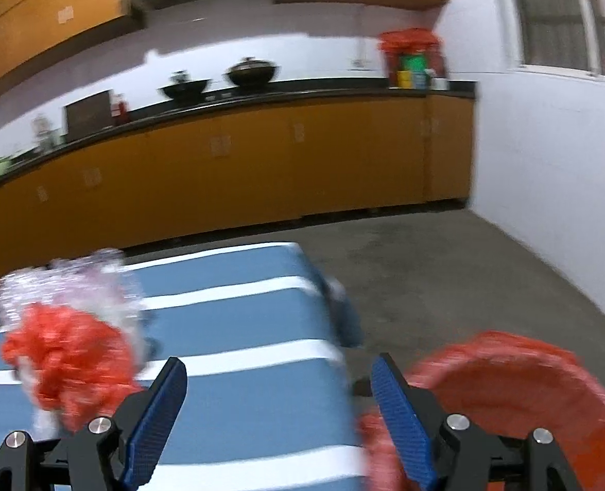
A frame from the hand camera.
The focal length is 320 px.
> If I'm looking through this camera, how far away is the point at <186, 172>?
158.1 cm
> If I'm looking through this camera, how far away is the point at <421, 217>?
186.2 cm
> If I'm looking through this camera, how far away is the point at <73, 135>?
172.9 cm
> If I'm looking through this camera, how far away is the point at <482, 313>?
104.8 cm
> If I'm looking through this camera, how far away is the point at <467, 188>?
188.6 cm
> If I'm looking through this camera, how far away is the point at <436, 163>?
178.3 cm
